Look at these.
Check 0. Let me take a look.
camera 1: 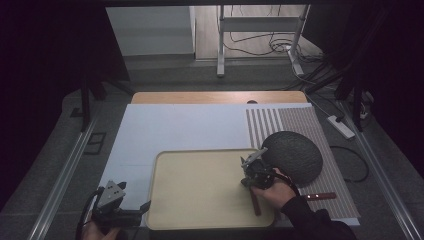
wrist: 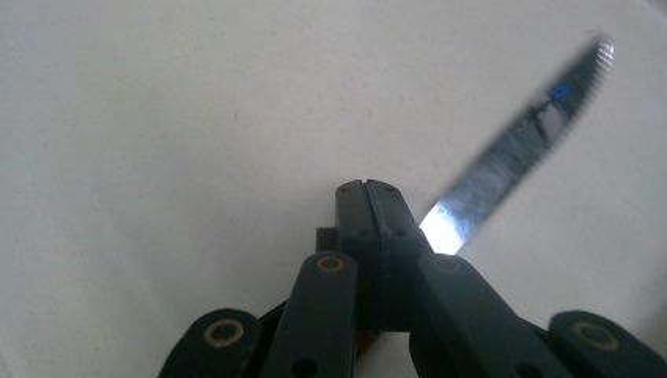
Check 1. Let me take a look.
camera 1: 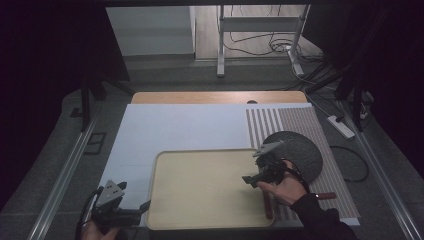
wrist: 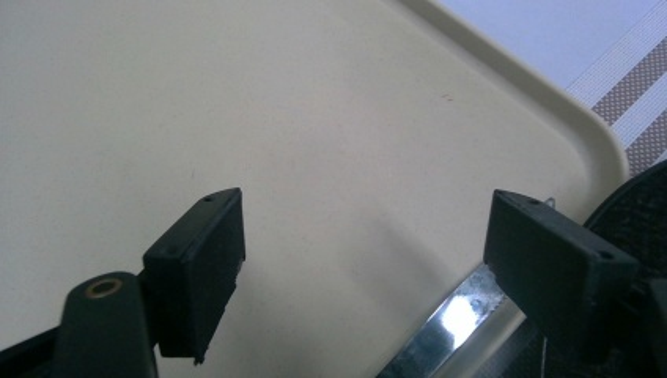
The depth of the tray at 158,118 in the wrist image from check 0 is 13 cm.
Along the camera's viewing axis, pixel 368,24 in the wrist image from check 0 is 13 cm out.
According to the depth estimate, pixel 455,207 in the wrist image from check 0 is 11 cm from the camera.
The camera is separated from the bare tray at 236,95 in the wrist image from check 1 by 18 cm.
